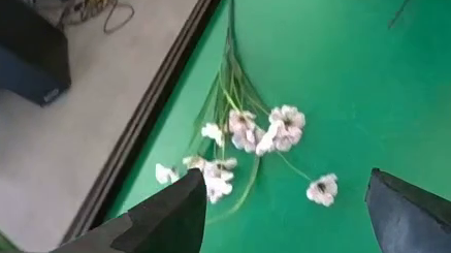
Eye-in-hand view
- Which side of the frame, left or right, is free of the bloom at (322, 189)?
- Left
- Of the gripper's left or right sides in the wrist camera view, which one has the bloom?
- Right
